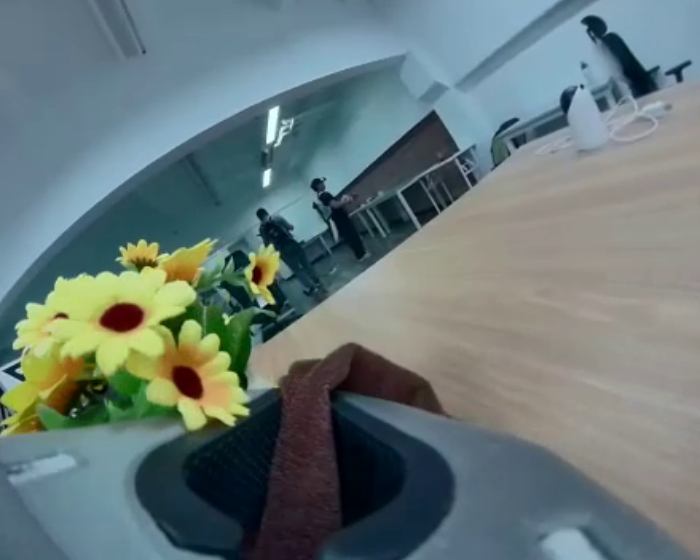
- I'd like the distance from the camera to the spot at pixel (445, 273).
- Close to 1.0 ft.
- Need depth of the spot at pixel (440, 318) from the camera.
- Maybe 0.8 ft.
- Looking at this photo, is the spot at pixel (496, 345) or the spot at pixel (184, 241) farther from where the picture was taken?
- Looks like the spot at pixel (184, 241).
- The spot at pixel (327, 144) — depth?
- 16.6 ft, roughly.
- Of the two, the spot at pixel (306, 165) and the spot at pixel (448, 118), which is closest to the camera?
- The spot at pixel (448, 118) is in front.
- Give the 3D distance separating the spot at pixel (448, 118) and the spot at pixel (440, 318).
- It comes to 11.4 ft.
